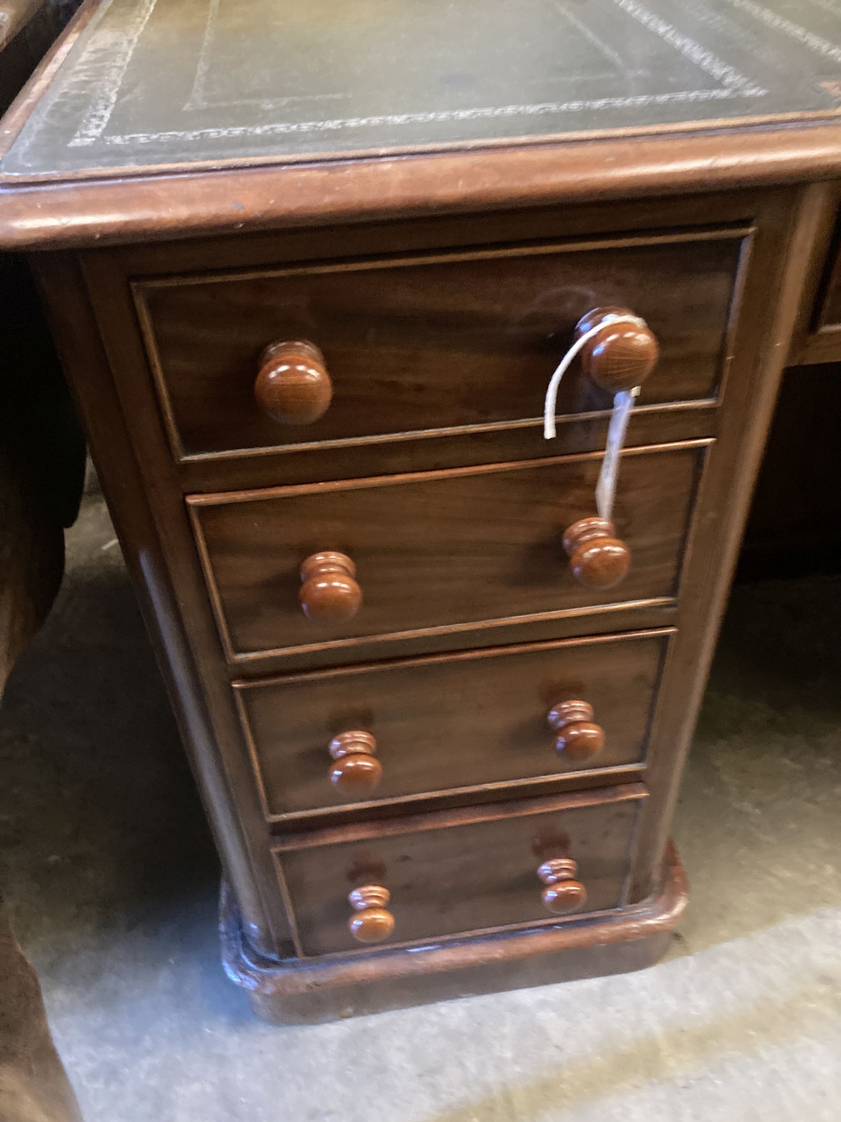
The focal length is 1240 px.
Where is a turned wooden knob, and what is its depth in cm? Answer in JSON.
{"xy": [293, 383], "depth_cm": 69.3}
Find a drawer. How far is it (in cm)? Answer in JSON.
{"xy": [433, 335], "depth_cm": 72.7}
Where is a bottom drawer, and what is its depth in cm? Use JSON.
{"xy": [462, 871], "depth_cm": 104.2}
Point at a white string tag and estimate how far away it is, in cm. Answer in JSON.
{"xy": [614, 451], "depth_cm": 77.0}
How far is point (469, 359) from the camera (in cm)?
73.8
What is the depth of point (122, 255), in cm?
68.0
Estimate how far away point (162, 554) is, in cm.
79.9
